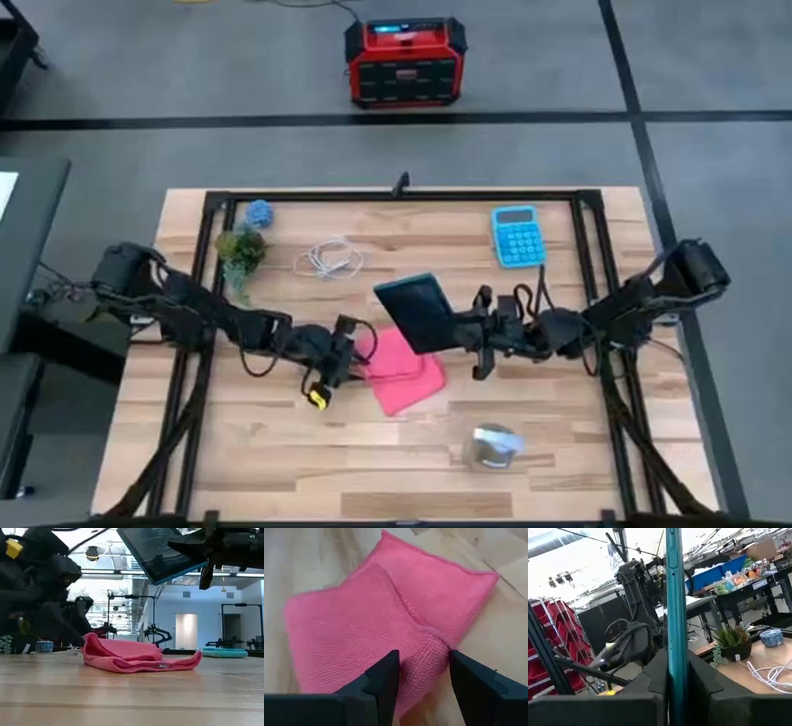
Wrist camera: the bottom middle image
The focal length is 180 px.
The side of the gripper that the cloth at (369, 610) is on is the left.
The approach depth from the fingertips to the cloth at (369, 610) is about 6.7 cm.
